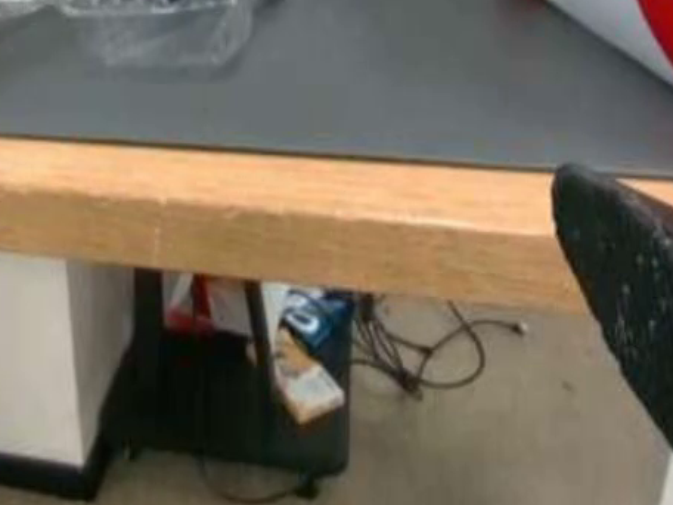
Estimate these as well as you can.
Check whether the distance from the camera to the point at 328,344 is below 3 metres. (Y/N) Y
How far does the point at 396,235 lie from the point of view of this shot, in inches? 9.9 inches
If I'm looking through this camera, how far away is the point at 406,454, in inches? 53.3 inches
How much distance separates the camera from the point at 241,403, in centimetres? 130.2 centimetres
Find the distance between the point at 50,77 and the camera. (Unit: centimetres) 32.9 centimetres
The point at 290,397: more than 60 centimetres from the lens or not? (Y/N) Y
